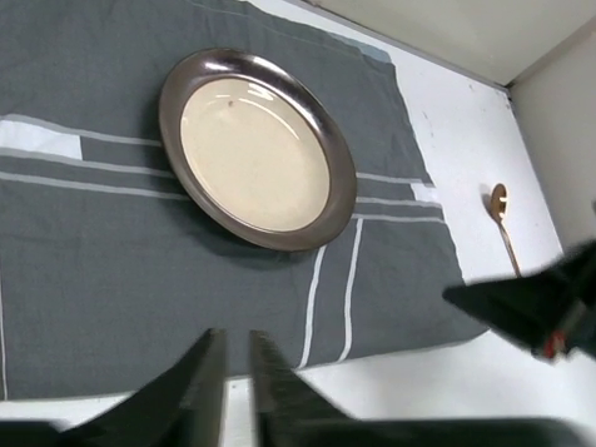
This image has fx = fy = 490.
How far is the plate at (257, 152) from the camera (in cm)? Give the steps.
Physical span ~ 21.9 cm
Edge pixels: (174, 68), (338, 233)
Apparent span = sqrt((338 - 174)**2 + (233 - 68)**2) = 233 px
Depth = focal length * physical span / apparent span = 490 * 21.9 / 233 = 46.1 cm
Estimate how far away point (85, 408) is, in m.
0.342
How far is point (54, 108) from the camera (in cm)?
39.5
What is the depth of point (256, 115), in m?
0.507
